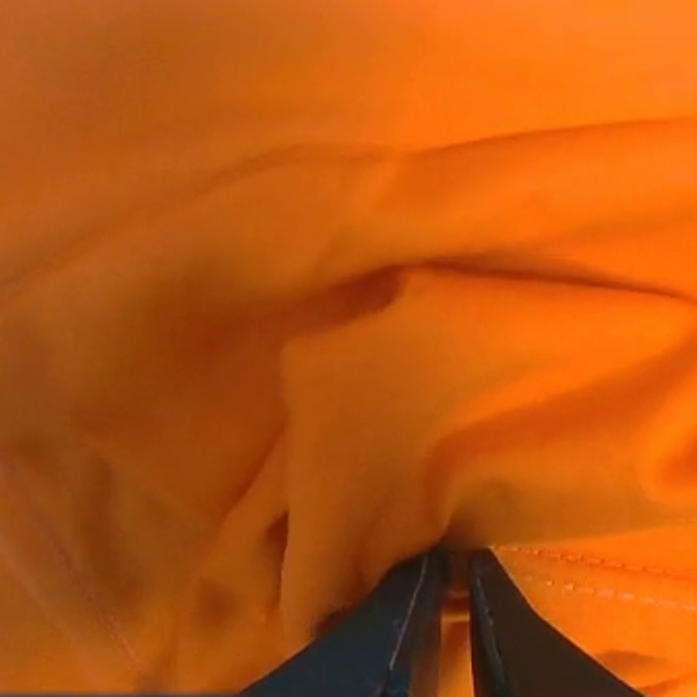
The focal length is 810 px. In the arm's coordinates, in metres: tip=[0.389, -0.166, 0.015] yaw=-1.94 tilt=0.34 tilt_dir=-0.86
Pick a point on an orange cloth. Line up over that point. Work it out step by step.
Orange cloth: at (693, 284)
Spot straight below the gripper: (447, 560)
Offset right in the image ≈ 0.038 m
Offset up in the image ≈ 0.052 m
Image right, in the arm's axes = (cos(yaw), sin(yaw)) = (cos(-1.94), sin(-1.94)) = (-0.361, -0.933)
Image up, in the arm's axes = (-sin(yaw), cos(yaw)) = (0.933, -0.361)
Move = offset right × image right + offset up × image up = 0.038 × (-0.361, -0.933) + 0.052 × (0.933, -0.361) = (0.035, -0.054) m
Target = tip + move = (0.389, -0.166) + (0.035, -0.054) = (0.424, -0.220) m
Length of the move = √(0.035² + (-0.054)²) = 0.064 m
Already lined up (within 0.02 m)? 0.064 ≥ 0.02, so no
